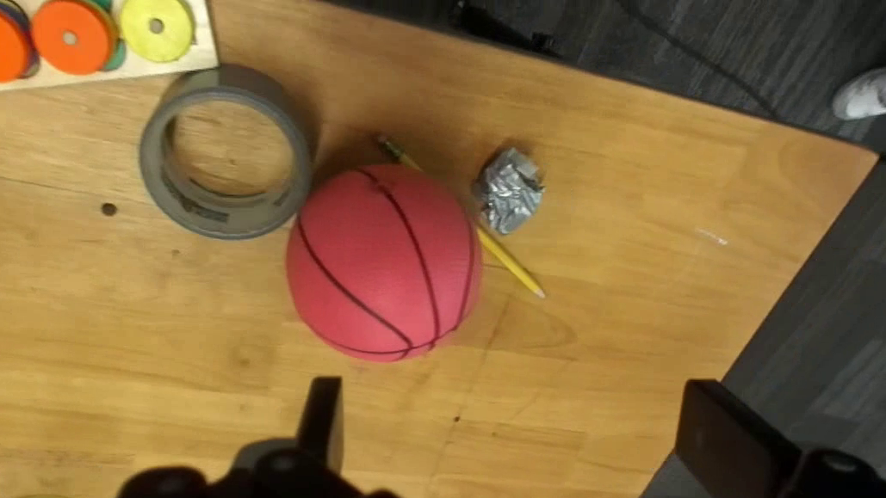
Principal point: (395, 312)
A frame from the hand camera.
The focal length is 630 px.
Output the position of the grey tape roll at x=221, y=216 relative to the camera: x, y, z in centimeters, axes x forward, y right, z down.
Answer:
(38.4, -10.6, -5.9)
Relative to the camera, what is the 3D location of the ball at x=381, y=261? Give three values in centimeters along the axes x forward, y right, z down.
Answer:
(32.5, -0.7, -2.7)
